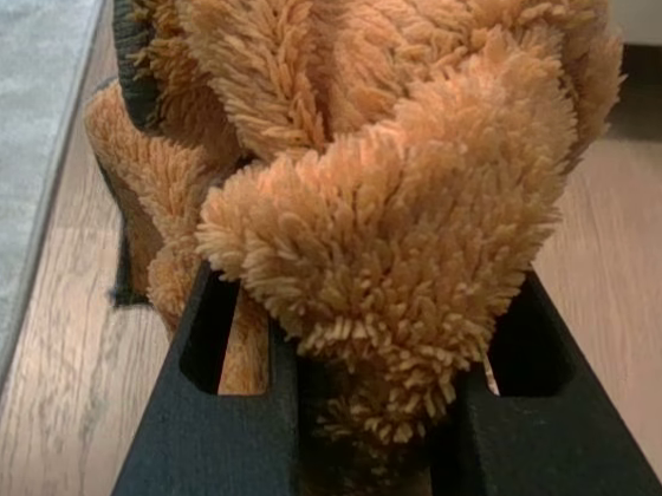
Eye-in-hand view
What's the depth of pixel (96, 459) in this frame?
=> 31.3 in.
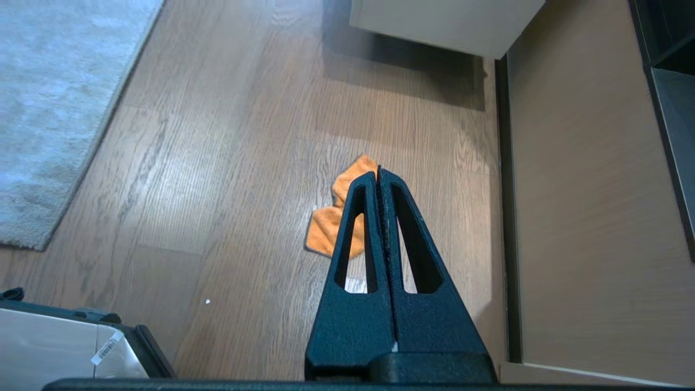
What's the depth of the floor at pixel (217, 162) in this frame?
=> 30.1 in.
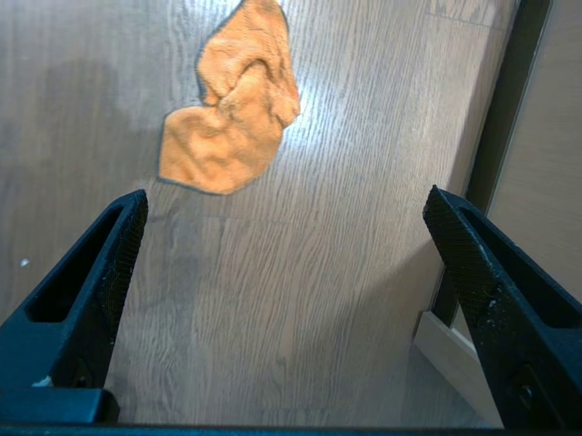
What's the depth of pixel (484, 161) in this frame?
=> 22.6 in.
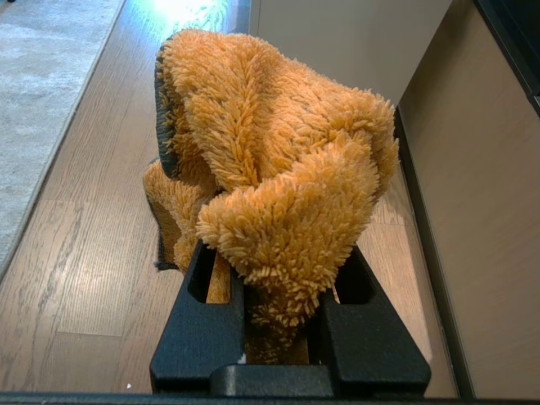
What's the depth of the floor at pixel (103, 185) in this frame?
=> 33.7 in.
